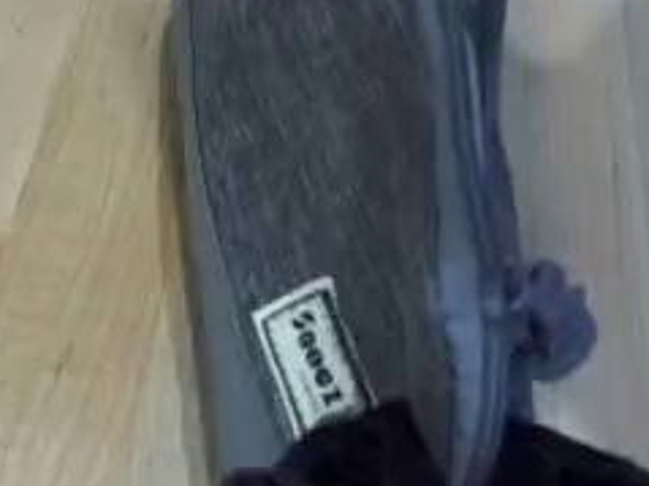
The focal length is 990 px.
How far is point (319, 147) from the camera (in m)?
0.224
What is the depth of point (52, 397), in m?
0.254
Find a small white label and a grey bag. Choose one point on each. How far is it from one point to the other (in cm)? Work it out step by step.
Small white label: at (310, 359), depth ≈ 21.9 cm
Grey bag: at (329, 185), depth ≈ 22.2 cm
Difference in the image plane ≈ 3.9 cm
Depth difference = 22.2 − 21.9 = 0.3 cm
Distance = √(difference in the image plane² + depth difference²) = √(3.9² + 0.3²) = 3.9 cm
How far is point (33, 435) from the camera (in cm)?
24.8
